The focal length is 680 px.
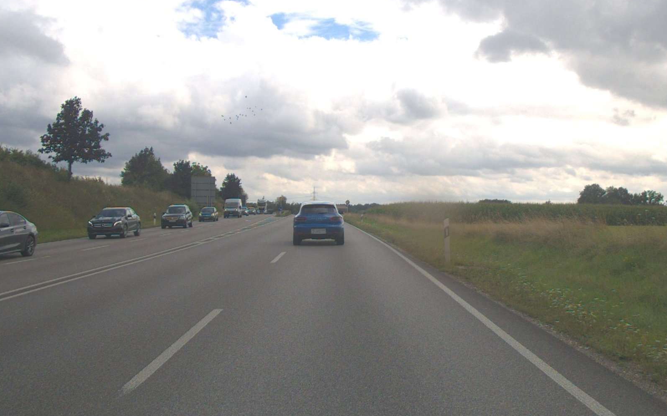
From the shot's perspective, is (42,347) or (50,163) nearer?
(42,347)

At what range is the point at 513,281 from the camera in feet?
43.9

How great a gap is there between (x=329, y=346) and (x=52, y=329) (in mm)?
3604

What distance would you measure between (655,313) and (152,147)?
246ft

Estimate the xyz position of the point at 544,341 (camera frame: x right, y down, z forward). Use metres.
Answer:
(2.26, 1.37, 7.19)

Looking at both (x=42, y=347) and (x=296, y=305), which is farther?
(x=296, y=305)

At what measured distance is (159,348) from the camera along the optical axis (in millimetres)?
7129

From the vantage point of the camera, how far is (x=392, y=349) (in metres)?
6.92

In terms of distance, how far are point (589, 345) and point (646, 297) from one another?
3909mm

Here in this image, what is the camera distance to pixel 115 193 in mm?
67510

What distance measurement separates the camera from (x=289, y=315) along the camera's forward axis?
8.96 meters

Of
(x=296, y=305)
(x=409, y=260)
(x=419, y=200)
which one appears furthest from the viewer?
(x=419, y=200)

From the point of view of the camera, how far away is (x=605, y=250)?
14.0 metres

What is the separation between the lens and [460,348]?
6.89 meters

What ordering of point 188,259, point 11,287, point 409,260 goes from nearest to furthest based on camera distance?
point 11,287 < point 409,260 < point 188,259

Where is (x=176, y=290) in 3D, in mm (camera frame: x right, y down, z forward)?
(-2734, 1371, 11912)

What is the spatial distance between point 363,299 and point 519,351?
3.95 m

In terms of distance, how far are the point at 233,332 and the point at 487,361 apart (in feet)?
9.84

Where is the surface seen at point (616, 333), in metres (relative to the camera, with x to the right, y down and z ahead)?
(3.27, 1.38, 7.71)

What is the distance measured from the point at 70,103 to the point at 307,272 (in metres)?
48.9

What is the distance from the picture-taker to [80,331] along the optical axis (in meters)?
8.31

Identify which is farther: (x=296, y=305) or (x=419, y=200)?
(x=419, y=200)

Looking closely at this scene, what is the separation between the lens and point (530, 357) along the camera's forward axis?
640 cm
